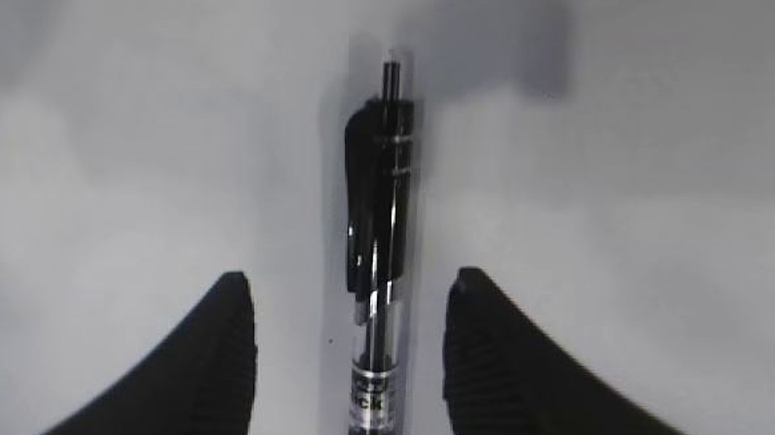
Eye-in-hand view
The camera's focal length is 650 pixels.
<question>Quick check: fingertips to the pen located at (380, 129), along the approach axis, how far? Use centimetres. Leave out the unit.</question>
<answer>3.8</answer>
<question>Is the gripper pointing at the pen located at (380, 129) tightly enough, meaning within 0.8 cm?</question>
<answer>No</answer>
